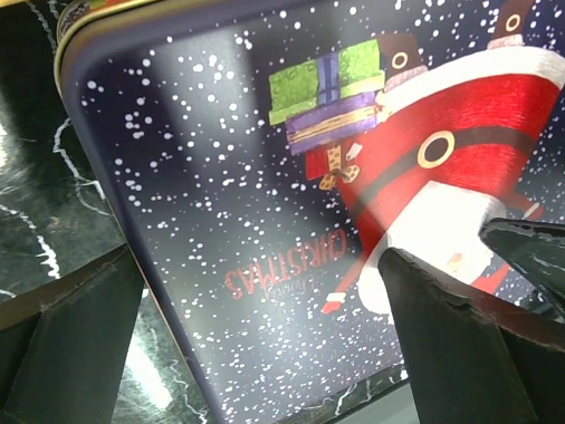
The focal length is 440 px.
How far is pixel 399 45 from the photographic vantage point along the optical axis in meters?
0.11

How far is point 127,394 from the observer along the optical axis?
0.755ft

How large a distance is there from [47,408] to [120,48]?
74 mm

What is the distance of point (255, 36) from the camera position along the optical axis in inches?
3.82

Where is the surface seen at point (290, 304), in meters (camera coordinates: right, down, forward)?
(0.003, 0.031, 0.147)

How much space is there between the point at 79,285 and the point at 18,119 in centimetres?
7.4

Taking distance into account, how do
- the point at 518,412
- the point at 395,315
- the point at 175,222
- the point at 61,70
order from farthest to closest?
the point at 395,315 > the point at 175,222 > the point at 61,70 > the point at 518,412

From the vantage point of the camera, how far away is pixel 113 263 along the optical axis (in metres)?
0.12

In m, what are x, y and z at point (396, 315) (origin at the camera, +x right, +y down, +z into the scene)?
(0.036, 0.033, 0.140)

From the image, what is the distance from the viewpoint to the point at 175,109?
9.9 cm

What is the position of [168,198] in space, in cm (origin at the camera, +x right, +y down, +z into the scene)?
(-2.9, -0.4, 11.0)

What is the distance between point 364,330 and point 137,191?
107mm

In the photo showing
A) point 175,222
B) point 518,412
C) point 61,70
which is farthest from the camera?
point 175,222

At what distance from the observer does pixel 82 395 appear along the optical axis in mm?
99

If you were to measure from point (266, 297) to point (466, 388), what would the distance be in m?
0.07

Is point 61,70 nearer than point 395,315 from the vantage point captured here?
Yes

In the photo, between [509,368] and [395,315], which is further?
[395,315]

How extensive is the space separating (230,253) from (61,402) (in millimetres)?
56

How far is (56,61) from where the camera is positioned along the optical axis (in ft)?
0.32

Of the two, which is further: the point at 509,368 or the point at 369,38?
the point at 369,38

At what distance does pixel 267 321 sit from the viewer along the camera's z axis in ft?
0.48

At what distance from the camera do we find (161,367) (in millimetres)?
230

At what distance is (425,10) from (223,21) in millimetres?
52
